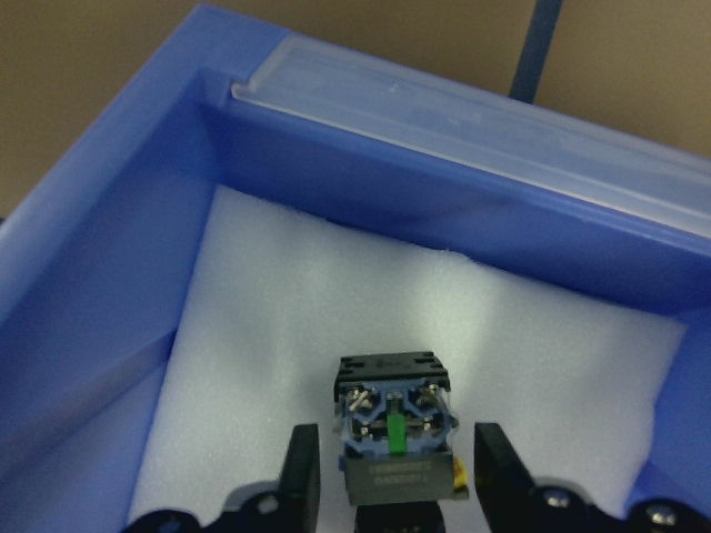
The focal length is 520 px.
Seen from the camera, pixel <650, 293> lies further off than pixel <160, 207> by about 4.2 cm.
From the camera's viewpoint, the closer of pixel <459, 117> and pixel <658, 104> is pixel <459, 117>.
Looking through the camera, pixel <209, 128> is about 14.7 cm away.
Looking through the camera, pixel <221, 71> is about 13.6 cm away.
